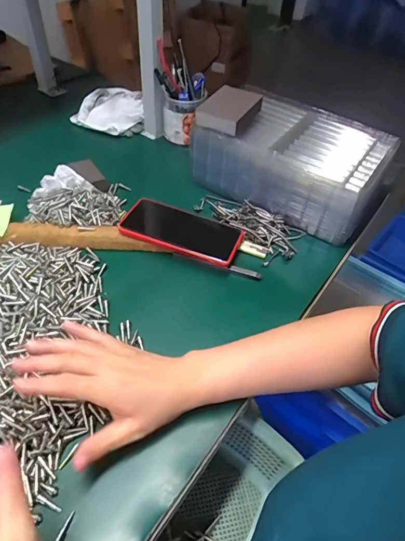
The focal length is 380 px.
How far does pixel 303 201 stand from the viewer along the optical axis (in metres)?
0.545

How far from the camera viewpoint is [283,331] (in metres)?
0.385

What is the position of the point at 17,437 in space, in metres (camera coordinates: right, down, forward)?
(-0.169, 0.152, 0.347)

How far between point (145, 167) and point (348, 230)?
38.8cm

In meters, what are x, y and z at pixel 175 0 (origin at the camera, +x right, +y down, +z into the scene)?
(-0.132, -1.308, 1.845)

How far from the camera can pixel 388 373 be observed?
31.2 cm

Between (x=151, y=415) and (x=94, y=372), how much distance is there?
64 millimetres

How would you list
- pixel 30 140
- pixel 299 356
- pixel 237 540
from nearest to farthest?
pixel 299 356 < pixel 237 540 < pixel 30 140

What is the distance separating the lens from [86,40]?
1.669m

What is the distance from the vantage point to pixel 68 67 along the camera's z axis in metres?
0.893

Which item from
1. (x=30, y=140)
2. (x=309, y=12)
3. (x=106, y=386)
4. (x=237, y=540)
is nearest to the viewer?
(x=106, y=386)

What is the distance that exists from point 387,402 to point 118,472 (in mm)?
241

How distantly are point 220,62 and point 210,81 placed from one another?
15.7 cm

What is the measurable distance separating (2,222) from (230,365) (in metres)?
0.381

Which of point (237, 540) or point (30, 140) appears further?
point (30, 140)

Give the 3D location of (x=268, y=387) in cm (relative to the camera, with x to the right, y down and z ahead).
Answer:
(6.5, 11.5, 37.5)

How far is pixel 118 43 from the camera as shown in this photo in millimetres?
1518

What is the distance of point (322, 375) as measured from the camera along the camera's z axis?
37.4 cm

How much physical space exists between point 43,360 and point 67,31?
1747 mm

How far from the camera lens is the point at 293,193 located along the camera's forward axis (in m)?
0.547

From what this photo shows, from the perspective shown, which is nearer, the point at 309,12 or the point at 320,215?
the point at 320,215

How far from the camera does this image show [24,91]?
818 millimetres

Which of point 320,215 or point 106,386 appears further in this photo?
point 320,215
